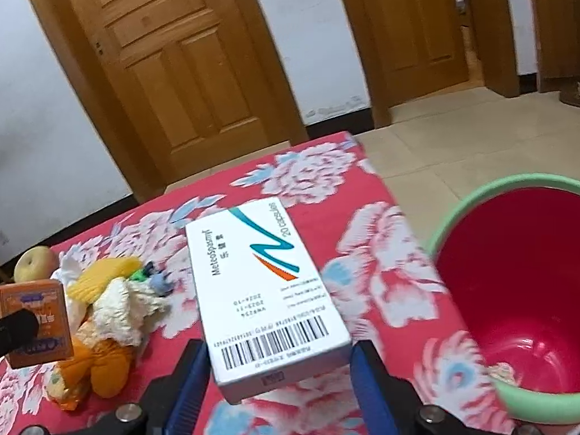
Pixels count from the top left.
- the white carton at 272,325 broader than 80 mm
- no
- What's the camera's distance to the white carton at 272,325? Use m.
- 0.118 m
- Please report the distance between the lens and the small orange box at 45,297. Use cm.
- 16.8 cm
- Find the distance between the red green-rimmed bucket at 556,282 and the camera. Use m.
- 0.319 m
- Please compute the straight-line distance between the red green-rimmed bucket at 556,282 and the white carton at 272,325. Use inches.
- 15.6 in
